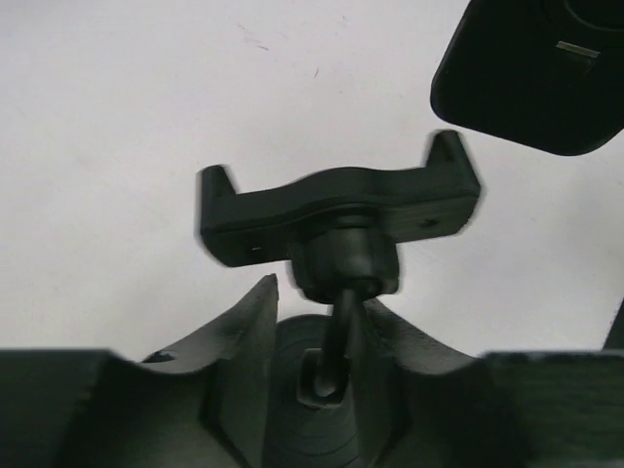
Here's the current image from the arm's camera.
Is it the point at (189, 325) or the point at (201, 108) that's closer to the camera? The point at (189, 325)
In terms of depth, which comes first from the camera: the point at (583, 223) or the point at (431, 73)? The point at (583, 223)
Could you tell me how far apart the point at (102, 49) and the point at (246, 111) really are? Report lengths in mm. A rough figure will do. 180 mm
